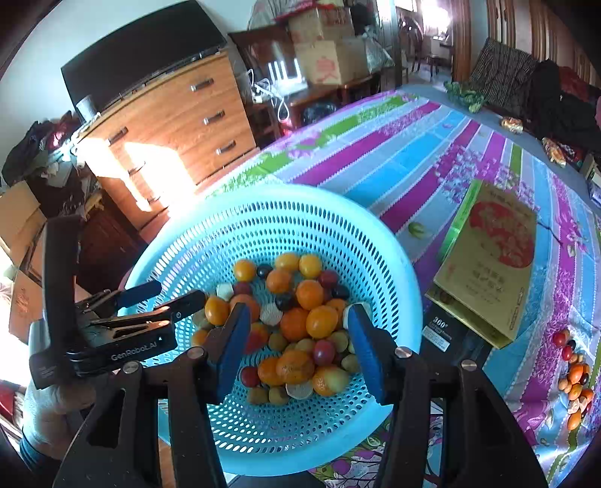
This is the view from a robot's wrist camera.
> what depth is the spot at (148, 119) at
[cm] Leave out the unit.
69.8
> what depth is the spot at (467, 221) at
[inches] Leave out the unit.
9.3
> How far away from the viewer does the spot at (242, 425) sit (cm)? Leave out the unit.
20.7
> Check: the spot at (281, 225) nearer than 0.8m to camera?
yes
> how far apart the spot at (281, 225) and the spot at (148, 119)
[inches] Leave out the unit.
34.1
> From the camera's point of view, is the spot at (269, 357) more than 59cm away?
no
